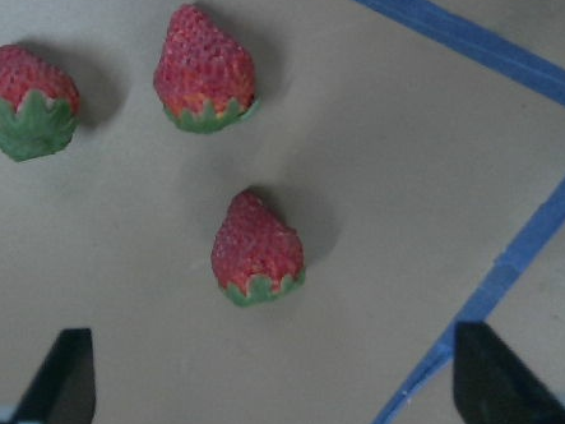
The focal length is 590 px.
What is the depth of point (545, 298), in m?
0.210
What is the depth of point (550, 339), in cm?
21.5
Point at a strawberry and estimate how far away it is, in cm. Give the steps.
Position in the image: (28, 97)
Edges: (0, 149), (50, 64)
Span in the image = sqrt((50 - 0)^2 + (149 - 64)^2) = 99 px
Physical span: about 3.0 cm
Distance = focal length * physical span / span in the image = 590 * 3.0 / 99 = 17.9 cm
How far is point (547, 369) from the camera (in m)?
0.219
